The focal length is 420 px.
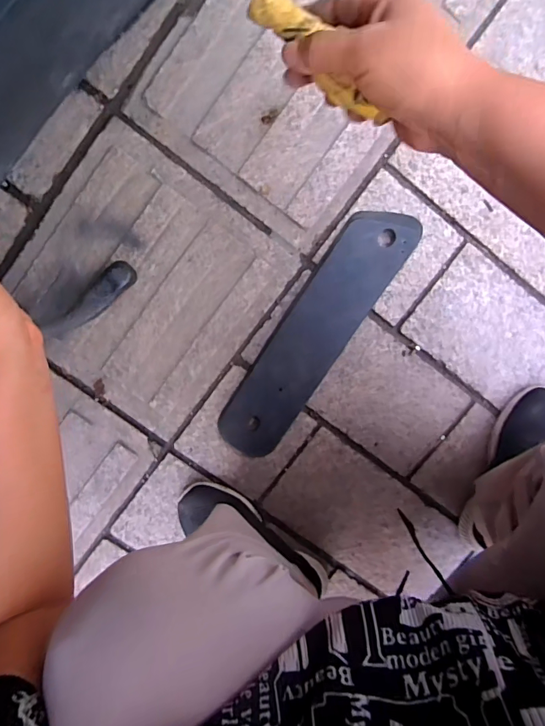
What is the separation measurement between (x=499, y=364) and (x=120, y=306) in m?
0.523

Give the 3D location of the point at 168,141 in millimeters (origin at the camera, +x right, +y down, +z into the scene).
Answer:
(-131, -279, 533)

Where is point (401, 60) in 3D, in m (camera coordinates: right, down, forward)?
(0.073, -0.171, 0.240)

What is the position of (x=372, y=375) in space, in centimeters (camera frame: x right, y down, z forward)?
(13.8, 1.8, 58.8)

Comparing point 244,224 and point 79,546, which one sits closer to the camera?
point 244,224

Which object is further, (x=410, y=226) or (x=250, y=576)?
(x=410, y=226)

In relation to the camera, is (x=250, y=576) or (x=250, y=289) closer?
(x=250, y=576)

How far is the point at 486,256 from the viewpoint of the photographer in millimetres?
572

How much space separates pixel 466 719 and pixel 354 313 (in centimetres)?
43.7

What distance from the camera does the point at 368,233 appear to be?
0.543m

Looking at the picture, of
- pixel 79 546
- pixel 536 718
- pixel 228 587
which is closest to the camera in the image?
pixel 536 718

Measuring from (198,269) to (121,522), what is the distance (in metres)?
0.371

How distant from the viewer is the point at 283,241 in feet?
1.823

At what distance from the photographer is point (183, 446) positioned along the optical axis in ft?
1.937

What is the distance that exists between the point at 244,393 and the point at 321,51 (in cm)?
38.8

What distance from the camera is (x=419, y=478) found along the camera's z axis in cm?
62.1

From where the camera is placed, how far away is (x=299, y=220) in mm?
548

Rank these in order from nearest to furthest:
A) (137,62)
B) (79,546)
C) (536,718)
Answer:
(536,718)
(137,62)
(79,546)

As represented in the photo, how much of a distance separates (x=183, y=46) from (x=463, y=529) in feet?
2.452

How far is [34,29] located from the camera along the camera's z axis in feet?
0.841

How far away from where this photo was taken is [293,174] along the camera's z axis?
0.541m

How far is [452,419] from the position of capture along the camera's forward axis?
607 mm

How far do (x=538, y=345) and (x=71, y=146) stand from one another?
668mm
